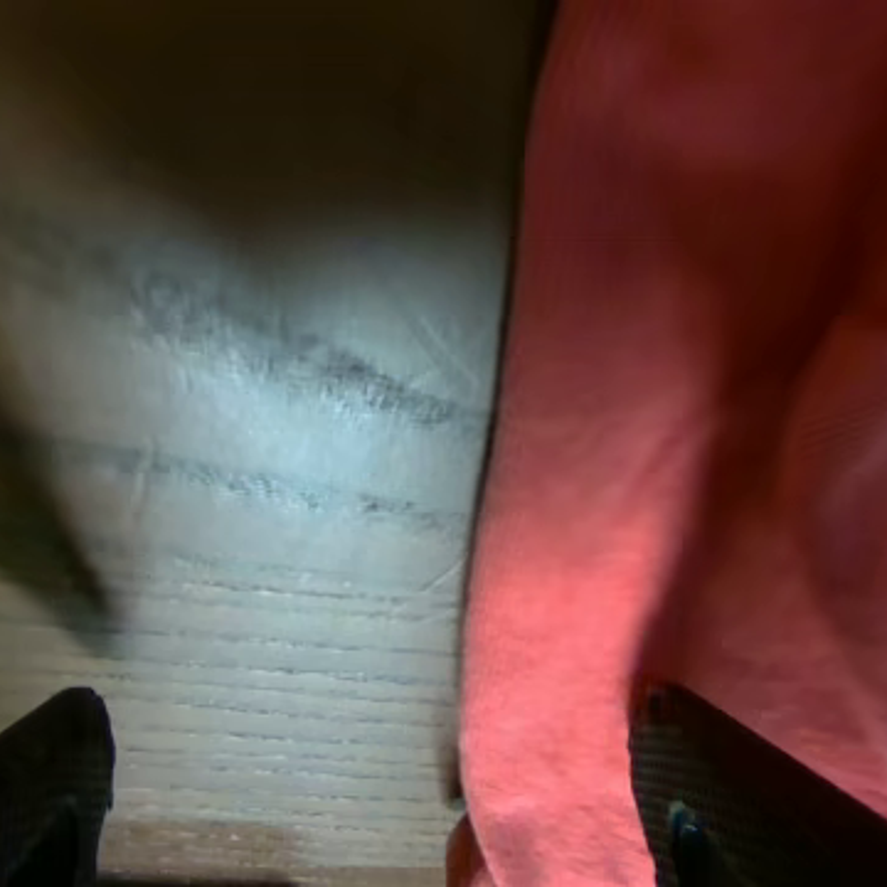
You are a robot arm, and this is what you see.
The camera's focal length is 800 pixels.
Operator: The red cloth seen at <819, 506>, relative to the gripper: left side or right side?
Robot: Right, as far as I can tell.
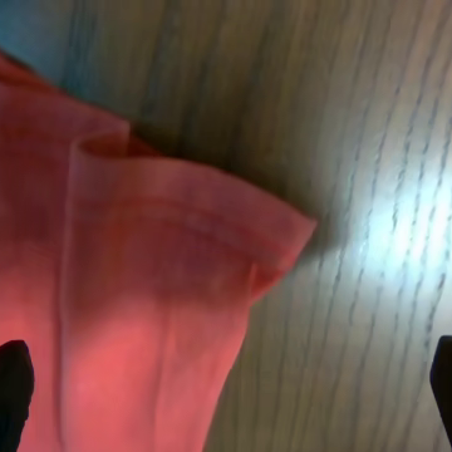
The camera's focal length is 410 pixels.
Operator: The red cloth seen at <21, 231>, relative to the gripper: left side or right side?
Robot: Left, as far as I can tell.
